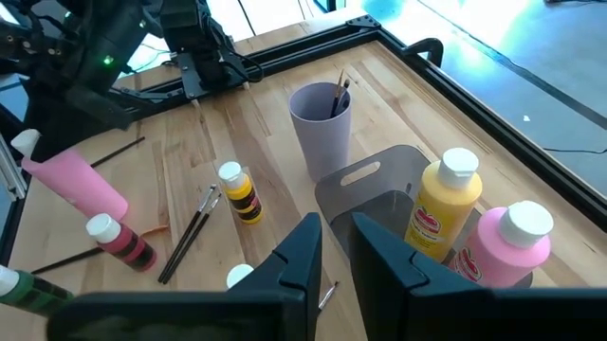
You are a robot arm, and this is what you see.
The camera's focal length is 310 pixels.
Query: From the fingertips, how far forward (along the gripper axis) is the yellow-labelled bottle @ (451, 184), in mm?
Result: ~132 millimetres
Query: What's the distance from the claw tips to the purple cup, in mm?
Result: ~254 millimetres
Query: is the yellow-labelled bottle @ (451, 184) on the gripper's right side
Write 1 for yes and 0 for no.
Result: 1
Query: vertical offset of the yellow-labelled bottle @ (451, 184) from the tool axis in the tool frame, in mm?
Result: 42 millimetres down
